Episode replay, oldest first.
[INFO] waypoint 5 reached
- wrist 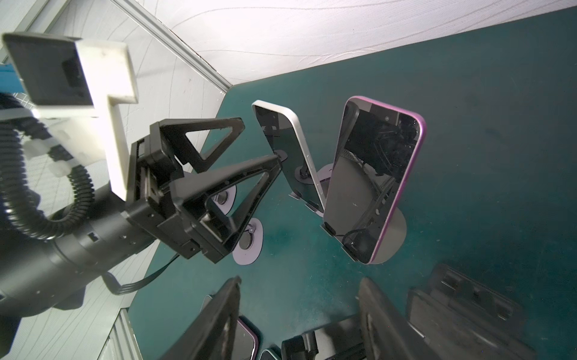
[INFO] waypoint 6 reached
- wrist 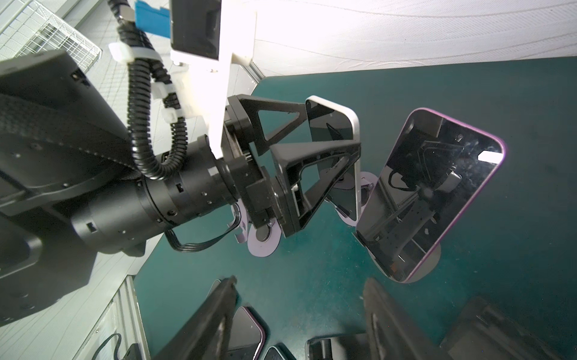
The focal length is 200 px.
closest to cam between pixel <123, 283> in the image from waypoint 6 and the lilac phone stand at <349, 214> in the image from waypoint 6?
Should be the lilac phone stand at <349, 214> in the image from waypoint 6.
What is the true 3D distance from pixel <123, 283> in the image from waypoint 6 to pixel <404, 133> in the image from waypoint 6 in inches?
It comes to 32.4 inches.
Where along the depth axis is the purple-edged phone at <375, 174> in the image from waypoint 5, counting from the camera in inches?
6.8 inches or so.
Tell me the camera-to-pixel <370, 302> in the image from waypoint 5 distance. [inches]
3.0 inches.
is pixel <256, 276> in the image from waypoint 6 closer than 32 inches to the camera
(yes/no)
yes
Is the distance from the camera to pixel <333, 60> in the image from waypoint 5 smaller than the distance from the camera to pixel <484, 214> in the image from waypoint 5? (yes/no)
no
